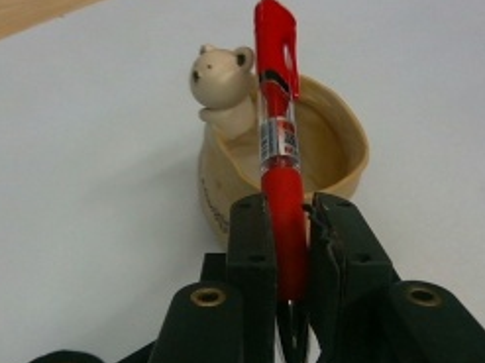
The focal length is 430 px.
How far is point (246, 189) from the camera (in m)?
0.178
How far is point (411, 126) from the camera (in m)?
0.306
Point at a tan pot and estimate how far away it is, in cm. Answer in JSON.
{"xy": [330, 134], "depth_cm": 21.4}
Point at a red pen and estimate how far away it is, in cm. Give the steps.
Location: (281, 189)
Opposite edges: (261, 186), (301, 184)
Span in the image = √((301 - 261)² + (186 - 184)²) = 40 px
True span ≈ 1.1 cm
Depth = focal length × true span / span in the image = 430 × 1.1 / 40 = 11.8 cm
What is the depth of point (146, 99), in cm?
29.9
